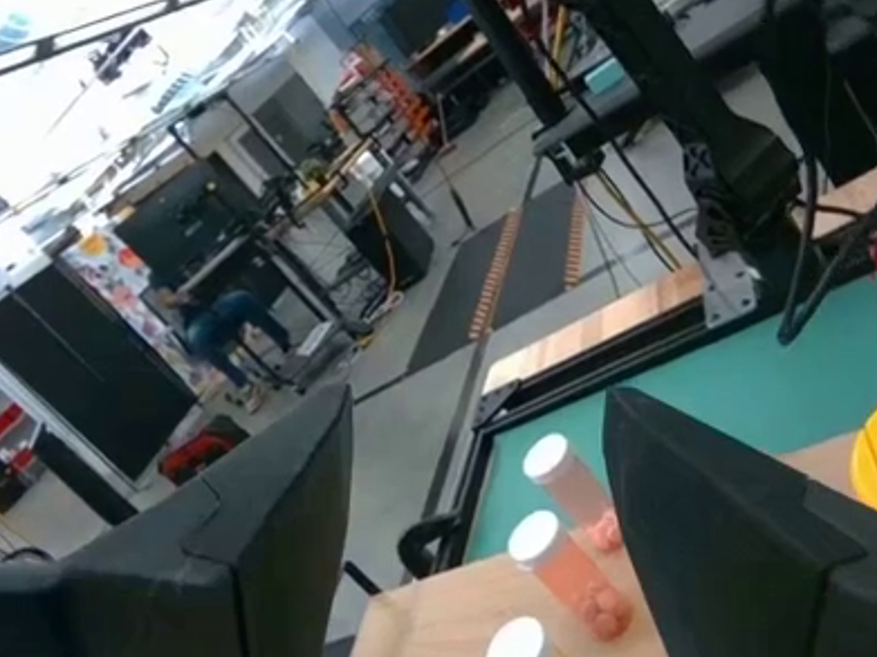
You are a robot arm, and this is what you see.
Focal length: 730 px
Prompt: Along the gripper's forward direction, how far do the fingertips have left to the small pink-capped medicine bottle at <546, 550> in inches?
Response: 6.3 in

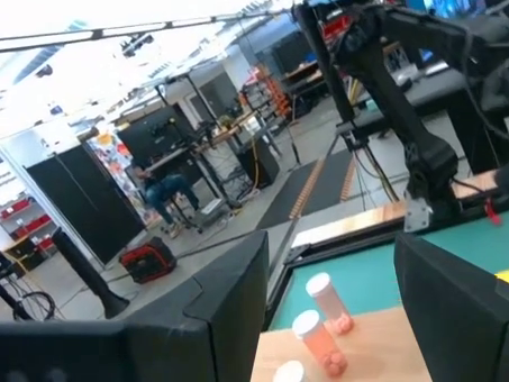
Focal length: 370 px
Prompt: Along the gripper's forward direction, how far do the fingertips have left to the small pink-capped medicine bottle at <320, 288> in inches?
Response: 8.0 in

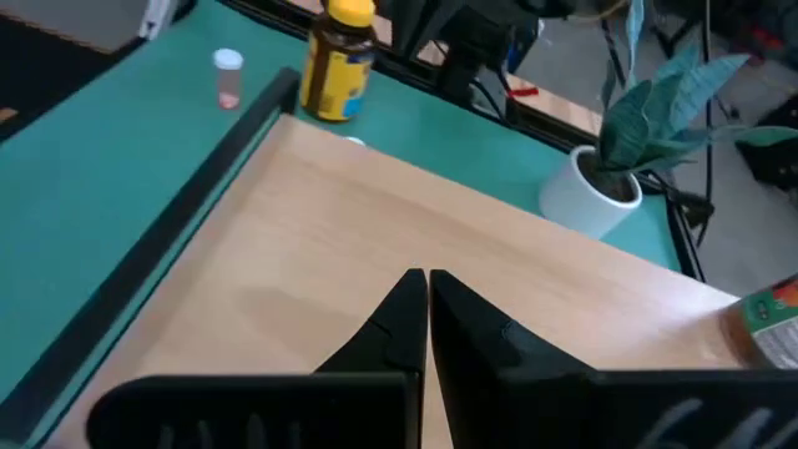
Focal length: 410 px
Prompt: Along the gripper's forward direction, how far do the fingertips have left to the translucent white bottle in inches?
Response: 13.2 in

